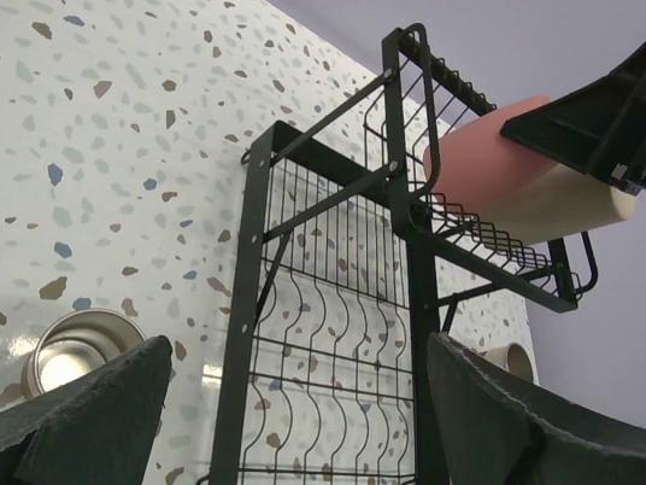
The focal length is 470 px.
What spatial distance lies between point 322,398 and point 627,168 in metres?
0.38

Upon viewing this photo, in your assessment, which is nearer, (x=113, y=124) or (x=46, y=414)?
(x=46, y=414)

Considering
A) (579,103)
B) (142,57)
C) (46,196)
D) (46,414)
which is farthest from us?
(142,57)

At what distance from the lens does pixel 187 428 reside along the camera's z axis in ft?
1.41

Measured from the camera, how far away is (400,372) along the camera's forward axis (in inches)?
24.95

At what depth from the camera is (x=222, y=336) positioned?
48.5 centimetres

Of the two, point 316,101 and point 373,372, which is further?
point 316,101

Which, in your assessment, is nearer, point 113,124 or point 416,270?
point 113,124

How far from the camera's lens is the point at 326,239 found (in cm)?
63.2

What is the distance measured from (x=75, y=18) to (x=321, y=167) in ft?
1.03

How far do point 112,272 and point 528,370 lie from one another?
1.970 feet

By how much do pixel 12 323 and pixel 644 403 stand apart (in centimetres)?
90.9

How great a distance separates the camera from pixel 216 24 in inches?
25.07

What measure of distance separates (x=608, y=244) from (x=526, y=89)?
33.9 cm

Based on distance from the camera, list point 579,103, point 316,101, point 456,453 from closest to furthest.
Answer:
point 456,453, point 579,103, point 316,101

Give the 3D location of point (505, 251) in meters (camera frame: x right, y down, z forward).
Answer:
(0.190, 0.010, 0.487)

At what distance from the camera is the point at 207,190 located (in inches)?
21.11

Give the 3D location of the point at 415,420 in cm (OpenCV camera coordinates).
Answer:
(11.8, 22.8, 59.2)

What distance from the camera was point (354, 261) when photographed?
0.65 metres

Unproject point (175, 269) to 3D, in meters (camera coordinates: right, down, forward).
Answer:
(-0.150, 0.028, 0.477)

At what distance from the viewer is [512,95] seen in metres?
0.93

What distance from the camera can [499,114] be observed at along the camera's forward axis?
1.247 ft

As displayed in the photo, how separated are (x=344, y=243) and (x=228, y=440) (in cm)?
32.7
